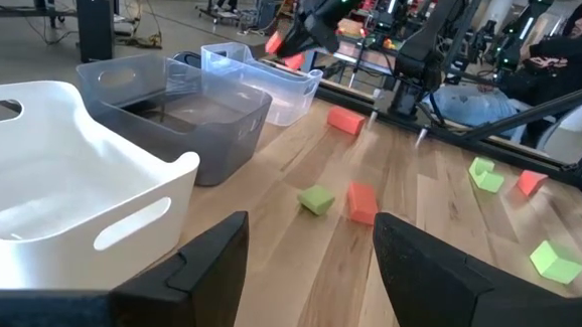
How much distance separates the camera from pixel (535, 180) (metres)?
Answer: 0.556 m.
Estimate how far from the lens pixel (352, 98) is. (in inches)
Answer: 30.1 in or so.
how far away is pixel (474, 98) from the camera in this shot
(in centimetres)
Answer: Roughly 66.1 cm.
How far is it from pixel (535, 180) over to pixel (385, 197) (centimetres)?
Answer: Estimated: 31.6 cm.
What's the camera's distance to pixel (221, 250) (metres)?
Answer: Pixel (221, 250) sits about 0.076 m away.
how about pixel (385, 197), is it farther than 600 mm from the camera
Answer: No.
